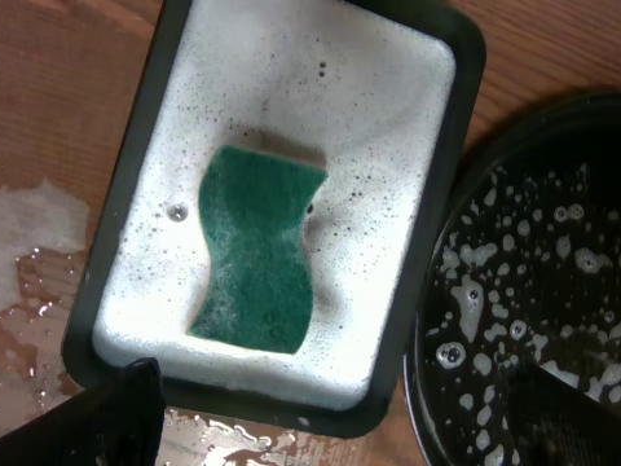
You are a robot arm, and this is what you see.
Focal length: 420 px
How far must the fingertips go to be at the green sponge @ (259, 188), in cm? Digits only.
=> 17.5
